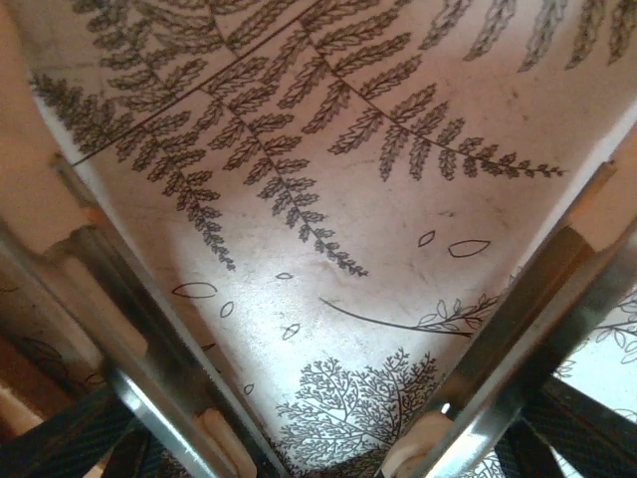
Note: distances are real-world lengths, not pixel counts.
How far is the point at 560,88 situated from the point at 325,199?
46 mm

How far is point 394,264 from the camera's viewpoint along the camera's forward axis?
82 mm

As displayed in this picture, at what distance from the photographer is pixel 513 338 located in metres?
0.080

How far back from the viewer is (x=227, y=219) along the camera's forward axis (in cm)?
7.8

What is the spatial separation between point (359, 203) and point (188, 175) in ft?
0.110

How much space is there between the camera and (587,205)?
7.0 centimetres

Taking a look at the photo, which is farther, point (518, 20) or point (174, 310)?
point (174, 310)

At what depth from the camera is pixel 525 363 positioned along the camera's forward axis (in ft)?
0.240

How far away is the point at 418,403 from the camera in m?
0.100

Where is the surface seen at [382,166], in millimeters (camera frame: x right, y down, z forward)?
(12, -14, 73)

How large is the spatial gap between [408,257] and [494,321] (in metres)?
0.024

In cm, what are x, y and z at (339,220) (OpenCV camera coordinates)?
(0.4, -0.4, 7.8)

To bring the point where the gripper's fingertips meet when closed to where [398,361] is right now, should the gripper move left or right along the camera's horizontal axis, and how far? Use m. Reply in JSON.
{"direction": "right", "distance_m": 0.017}

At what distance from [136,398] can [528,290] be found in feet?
0.265

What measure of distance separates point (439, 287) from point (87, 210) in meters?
0.072

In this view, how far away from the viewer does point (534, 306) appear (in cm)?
7.7

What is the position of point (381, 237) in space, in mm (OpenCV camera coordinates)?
(13, -1, 80)

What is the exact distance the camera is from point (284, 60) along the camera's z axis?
0.065 m

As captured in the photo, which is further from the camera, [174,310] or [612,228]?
[174,310]

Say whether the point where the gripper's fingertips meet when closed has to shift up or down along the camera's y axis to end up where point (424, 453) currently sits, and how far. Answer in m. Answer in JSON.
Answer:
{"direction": "down", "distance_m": 0.019}

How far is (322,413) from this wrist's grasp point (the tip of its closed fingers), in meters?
0.014

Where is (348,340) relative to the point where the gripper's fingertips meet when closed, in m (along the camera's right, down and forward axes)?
(0.005, -0.009, -0.005)

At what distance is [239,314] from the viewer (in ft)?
0.288
